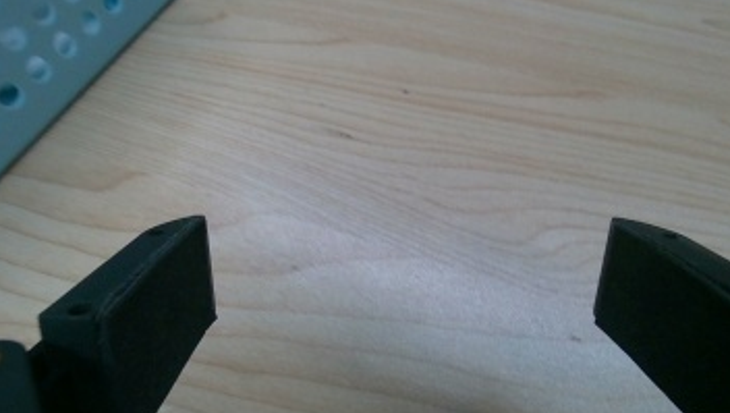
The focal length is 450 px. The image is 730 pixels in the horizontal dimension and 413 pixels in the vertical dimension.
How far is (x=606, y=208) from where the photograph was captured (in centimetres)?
15.8

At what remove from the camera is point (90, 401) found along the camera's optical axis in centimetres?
6.1

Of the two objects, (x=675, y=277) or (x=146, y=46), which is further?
(x=146, y=46)

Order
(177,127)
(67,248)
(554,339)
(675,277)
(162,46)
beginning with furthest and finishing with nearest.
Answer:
(162,46)
(177,127)
(67,248)
(554,339)
(675,277)

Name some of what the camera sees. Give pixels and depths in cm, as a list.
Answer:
- basket wall [9,50]: 15.9 cm

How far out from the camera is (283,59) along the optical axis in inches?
8.02

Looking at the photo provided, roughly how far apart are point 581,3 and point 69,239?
245mm

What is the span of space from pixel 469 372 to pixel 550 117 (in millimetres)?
107

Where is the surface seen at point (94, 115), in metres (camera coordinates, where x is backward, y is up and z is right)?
(-0.190, 0.039, -0.115)

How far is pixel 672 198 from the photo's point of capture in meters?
0.16

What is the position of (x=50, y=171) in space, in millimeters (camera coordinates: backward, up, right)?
(-175, 14, -123)

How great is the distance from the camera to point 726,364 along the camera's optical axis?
2.61 inches

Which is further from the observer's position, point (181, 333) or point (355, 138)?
point (355, 138)

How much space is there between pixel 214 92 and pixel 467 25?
120 mm

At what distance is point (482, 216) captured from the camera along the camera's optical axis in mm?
158

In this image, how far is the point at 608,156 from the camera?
0.17 meters

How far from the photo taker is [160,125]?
0.19 meters

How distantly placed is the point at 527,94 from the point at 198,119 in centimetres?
13.8
